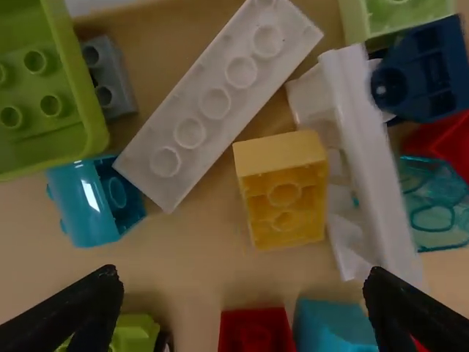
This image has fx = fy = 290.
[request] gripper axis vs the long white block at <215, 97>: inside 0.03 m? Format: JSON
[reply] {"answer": false}
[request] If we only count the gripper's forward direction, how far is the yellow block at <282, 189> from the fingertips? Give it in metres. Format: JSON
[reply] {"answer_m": 0.025}
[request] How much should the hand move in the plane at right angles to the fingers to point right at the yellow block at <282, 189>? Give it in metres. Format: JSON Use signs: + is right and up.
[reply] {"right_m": 0.015, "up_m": 0.022}
